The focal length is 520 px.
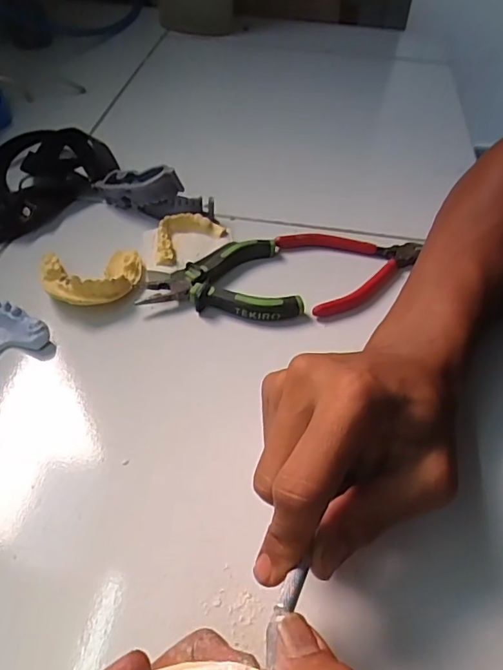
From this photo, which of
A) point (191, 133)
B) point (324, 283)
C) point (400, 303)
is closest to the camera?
point (400, 303)

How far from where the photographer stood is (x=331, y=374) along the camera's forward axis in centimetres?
22.9

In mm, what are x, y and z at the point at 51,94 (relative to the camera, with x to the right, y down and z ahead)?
(-289, -348, 745)

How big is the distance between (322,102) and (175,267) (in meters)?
0.769

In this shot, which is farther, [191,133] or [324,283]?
[191,133]

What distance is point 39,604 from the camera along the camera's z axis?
0.252 m

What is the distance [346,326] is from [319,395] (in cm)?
15.6

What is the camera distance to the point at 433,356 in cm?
27.8

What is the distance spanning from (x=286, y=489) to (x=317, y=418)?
0.107 feet

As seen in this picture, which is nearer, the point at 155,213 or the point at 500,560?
the point at 500,560

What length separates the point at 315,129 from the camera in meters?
1.077

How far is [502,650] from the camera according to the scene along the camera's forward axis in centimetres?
23.8

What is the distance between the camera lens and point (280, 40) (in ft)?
2.587

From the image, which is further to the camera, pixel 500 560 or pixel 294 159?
pixel 294 159

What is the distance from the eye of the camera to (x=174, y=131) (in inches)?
37.56

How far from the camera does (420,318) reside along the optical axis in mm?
307

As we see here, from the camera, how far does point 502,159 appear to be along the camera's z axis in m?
0.376

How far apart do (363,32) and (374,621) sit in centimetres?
87.5

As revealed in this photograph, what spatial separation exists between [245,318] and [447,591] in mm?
204

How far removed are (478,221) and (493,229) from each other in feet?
0.036

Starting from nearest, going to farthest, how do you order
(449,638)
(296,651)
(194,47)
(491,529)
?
(296,651) → (449,638) → (491,529) → (194,47)

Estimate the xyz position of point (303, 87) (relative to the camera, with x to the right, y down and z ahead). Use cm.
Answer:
(9.4, -45.0, 93.6)

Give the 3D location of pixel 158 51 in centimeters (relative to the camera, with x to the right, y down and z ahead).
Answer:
(-13.6, -41.9, 75.9)
